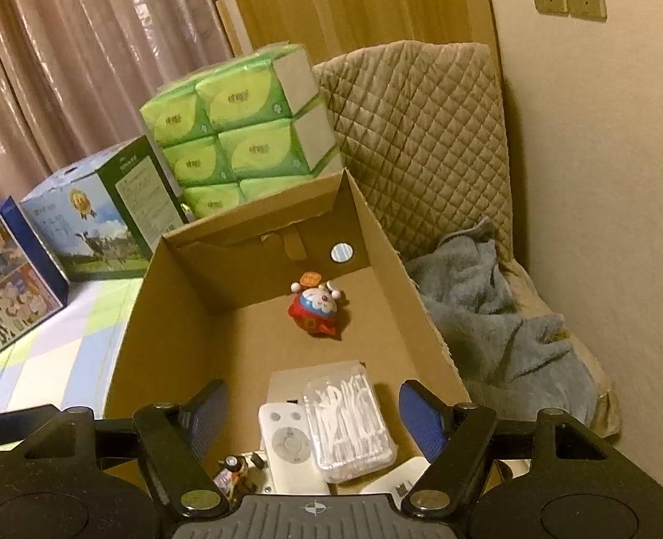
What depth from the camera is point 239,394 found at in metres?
0.361

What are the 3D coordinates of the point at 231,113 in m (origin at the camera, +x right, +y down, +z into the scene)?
(-0.131, -0.211, 0.483)

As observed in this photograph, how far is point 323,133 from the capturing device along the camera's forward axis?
20.66 inches

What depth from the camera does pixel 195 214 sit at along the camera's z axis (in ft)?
2.127

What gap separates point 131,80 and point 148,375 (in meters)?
1.367

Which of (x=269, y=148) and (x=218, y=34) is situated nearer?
(x=269, y=148)

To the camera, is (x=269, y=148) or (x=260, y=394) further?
(x=269, y=148)

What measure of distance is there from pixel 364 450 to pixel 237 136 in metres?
0.429

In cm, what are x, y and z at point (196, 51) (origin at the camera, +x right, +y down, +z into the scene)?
(-50.3, -84.2, 126.5)

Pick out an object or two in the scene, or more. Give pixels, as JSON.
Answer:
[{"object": "cardboard box", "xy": [388, 256]}]

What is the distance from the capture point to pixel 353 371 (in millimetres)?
310

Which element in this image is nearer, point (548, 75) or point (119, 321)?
point (119, 321)

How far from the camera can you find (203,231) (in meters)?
0.396

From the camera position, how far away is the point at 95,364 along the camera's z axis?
0.458 meters

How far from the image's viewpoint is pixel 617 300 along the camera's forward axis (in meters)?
0.619

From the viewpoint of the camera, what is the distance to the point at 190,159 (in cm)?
56.6

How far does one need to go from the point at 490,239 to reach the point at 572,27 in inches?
18.64

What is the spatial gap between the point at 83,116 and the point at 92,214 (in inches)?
41.81
